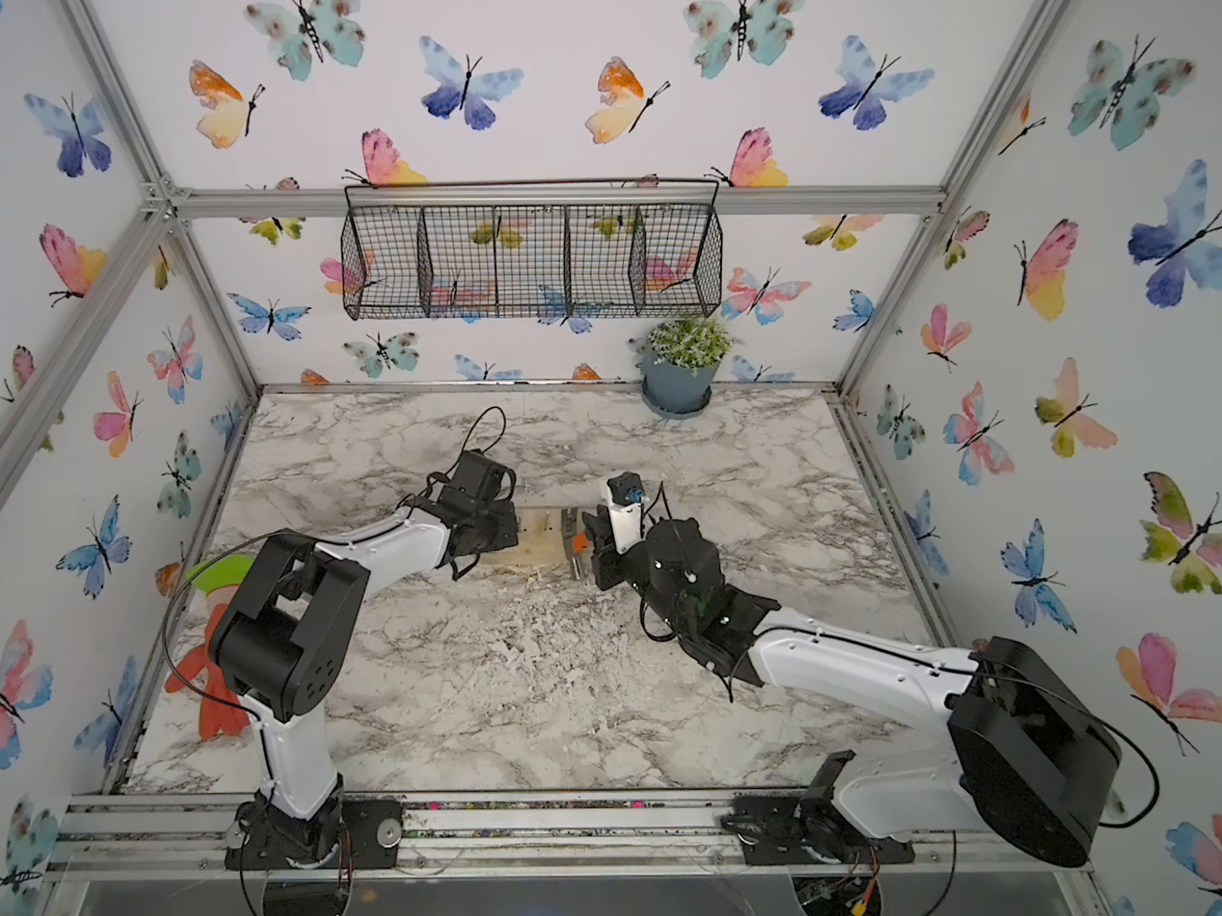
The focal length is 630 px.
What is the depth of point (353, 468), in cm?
111.7
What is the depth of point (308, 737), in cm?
57.9
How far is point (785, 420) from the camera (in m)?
1.187
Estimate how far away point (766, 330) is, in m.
1.167
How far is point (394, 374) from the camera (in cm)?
125.8
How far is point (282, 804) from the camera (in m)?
0.620
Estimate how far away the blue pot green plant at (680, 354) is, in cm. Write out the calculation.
Edges: (644, 338), (717, 370)
Physical size ≈ 14.0 cm
Size in the image = √((717 − 644)² + (370 − 338)²) = 80 px
Depth = focal length × physical size ÷ size in the image = 630 × 14.0 ÷ 80 = 110.2 cm
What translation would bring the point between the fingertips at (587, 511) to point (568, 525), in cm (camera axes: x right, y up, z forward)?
-1.5, -3.3, 12.7
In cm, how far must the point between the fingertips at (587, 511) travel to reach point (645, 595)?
16.0
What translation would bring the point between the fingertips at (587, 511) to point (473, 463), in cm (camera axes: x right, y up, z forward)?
-14.8, 6.5, -5.2
